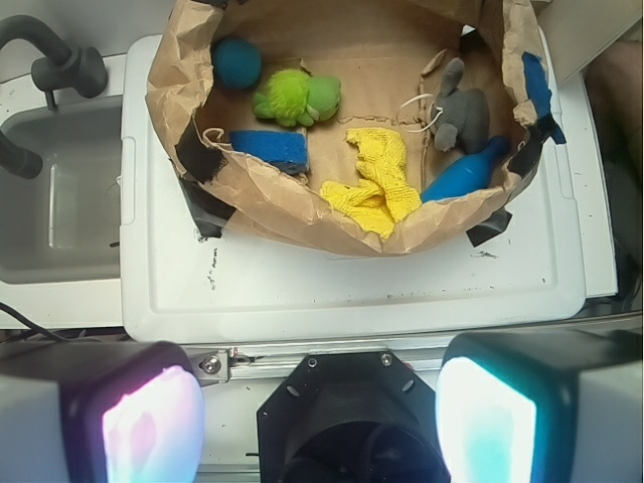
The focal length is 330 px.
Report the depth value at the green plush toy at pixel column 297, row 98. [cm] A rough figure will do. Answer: 26 cm
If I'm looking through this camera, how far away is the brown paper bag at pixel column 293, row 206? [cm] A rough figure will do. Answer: 17 cm
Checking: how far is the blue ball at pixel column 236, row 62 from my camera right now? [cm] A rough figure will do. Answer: 27 cm
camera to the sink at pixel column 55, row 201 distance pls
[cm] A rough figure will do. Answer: 40 cm
